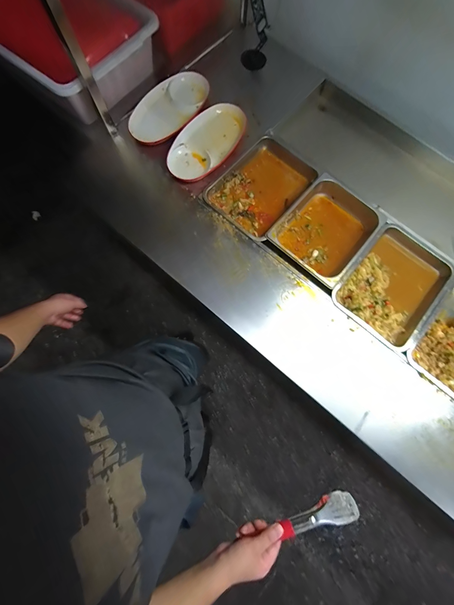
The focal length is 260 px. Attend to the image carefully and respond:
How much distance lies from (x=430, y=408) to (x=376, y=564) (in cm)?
109.4

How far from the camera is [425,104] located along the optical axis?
4.241 feet

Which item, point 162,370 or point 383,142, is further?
point 383,142

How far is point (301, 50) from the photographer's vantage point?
1.24 m

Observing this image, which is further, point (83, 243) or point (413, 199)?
point (83, 243)

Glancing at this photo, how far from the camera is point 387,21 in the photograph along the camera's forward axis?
1.10m

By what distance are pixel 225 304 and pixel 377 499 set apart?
1332mm

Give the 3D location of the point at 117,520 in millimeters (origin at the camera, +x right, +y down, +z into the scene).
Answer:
(-108, 215, 253)

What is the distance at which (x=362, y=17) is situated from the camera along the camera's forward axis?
1.12 metres

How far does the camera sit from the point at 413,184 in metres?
1.03

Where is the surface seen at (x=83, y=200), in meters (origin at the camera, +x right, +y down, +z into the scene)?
(-0.801, -0.567, 1.431)

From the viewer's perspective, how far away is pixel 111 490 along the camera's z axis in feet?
0.84

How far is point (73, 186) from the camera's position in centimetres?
132.2

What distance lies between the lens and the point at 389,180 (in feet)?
3.44

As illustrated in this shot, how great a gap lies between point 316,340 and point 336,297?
0.467 ft

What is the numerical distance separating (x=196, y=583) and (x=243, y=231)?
786 millimetres

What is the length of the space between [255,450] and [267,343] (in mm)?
891

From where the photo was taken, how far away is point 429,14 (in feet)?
3.48

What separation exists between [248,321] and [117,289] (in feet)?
3.32

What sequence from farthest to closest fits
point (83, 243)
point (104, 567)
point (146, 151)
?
point (83, 243)
point (146, 151)
point (104, 567)

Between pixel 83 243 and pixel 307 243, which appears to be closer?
pixel 307 243

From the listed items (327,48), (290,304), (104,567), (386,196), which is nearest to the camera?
(104,567)

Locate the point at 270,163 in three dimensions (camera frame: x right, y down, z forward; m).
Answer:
(0.152, -0.481, 0.887)
